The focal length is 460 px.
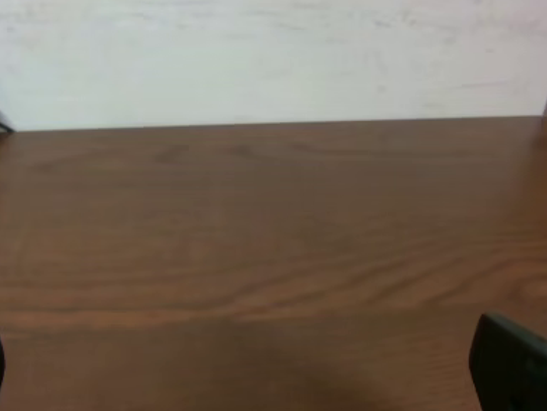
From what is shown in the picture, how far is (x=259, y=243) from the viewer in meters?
0.392

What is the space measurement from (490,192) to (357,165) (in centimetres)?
13.6

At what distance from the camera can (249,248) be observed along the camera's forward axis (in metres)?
0.385

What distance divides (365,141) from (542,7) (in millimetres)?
282

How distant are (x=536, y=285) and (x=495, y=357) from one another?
1.044ft

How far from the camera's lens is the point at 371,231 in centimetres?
41.6

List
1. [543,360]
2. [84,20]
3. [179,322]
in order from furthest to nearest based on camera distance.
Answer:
[84,20] → [179,322] → [543,360]

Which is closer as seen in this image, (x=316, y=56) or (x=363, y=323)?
(x=363, y=323)

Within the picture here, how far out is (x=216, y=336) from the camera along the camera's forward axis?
30.4 cm

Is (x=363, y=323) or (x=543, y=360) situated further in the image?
(x=363, y=323)

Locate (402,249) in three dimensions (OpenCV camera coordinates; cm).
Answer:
(10.6, 3.6, 39.7)

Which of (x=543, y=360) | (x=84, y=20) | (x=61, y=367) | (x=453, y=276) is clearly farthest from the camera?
(x=84, y=20)

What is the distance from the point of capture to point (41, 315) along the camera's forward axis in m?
0.307

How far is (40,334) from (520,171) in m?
0.506

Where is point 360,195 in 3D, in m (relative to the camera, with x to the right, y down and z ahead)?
(0.085, -0.010, 0.469)

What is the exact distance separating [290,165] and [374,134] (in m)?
0.146

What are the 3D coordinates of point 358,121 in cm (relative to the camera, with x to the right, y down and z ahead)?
(11.4, -11.4, 63.5)

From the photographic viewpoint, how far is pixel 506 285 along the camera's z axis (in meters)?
0.367

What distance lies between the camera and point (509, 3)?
59.2cm

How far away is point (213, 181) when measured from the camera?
0.475 meters

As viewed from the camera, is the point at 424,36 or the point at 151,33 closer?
the point at 151,33

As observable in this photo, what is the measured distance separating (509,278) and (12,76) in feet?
1.833

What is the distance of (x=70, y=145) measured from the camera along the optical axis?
52.9 cm
